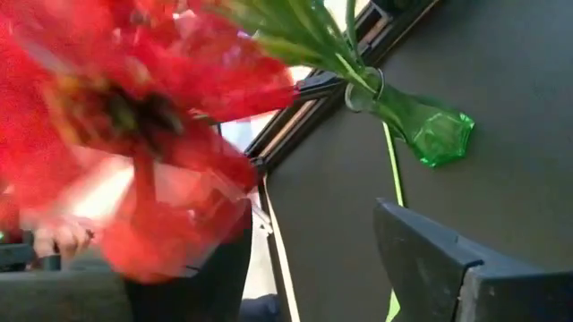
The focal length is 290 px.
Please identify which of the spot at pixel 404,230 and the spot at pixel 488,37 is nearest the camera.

The spot at pixel 404,230

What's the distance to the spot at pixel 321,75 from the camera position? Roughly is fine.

About 41 cm

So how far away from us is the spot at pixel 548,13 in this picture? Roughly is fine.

About 24 cm

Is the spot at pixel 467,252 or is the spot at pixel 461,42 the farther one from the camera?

The spot at pixel 461,42

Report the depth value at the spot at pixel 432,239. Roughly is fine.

About 7 cm

